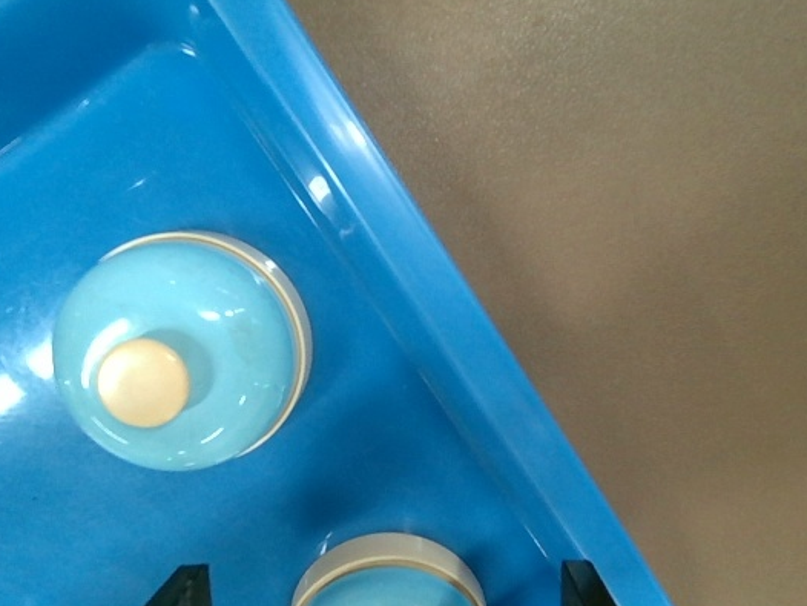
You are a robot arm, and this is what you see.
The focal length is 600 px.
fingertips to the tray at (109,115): 5.6 inches
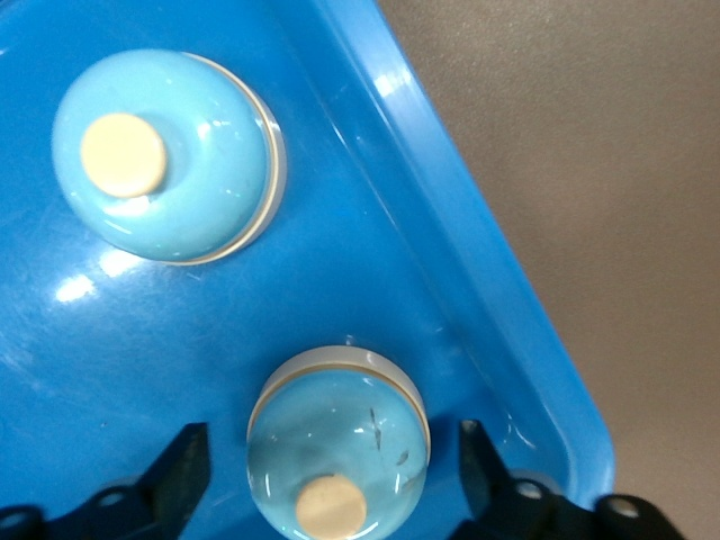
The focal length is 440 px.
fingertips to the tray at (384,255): 2.7 inches
